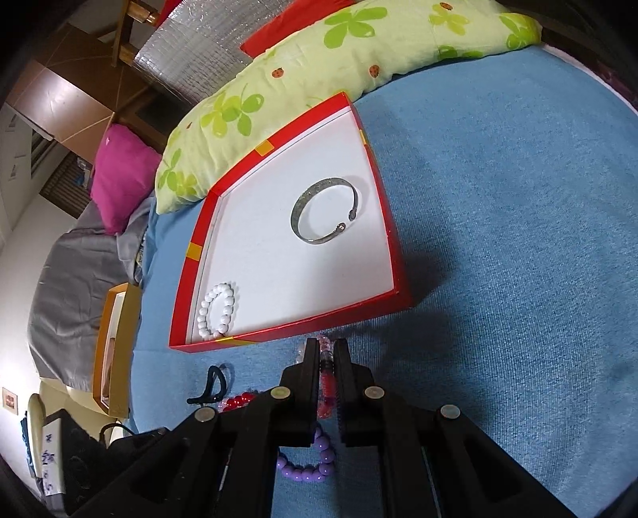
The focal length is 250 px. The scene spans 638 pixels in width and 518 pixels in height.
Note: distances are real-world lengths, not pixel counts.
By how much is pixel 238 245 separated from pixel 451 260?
22.5 cm

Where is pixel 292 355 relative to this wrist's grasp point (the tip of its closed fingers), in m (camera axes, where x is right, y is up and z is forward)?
(-0.023, -0.018, 0.044)

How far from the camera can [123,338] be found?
0.458 meters

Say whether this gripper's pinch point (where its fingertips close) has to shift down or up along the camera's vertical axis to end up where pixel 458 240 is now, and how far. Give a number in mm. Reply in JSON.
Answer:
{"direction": "up", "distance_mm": 62}

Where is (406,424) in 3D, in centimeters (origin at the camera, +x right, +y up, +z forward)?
(2.5, -4.3, 6.1)

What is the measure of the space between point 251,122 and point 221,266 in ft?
0.791

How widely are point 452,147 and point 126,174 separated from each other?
37.21 inches

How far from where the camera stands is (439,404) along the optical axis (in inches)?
4.18

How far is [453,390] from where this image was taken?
0.344ft

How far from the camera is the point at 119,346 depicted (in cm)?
44.2

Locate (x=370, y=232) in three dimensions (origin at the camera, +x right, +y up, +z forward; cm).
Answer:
(3.3, 3.4, 16.8)

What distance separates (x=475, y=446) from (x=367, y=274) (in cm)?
12.3

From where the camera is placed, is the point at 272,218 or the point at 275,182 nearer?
the point at 272,218

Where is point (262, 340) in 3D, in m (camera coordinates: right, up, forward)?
(-0.048, -0.048, 0.187)

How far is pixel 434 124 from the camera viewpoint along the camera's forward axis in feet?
0.582

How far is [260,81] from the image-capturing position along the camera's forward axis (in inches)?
10.89

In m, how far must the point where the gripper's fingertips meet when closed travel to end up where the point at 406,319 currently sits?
0.050

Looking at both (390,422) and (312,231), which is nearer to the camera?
(390,422)

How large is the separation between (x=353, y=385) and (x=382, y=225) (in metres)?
0.116

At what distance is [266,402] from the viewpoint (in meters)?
0.073

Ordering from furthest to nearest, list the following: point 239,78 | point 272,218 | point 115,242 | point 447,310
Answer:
point 115,242
point 239,78
point 272,218
point 447,310

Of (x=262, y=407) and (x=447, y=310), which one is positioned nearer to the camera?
(x=262, y=407)

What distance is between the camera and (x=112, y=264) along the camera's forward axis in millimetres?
634

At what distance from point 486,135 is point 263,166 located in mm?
286

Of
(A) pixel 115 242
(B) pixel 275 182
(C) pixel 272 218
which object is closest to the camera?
(C) pixel 272 218

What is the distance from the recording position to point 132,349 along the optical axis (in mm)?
467

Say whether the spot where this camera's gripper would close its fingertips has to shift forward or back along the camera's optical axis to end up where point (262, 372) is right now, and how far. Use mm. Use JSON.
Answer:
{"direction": "forward", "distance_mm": 54}
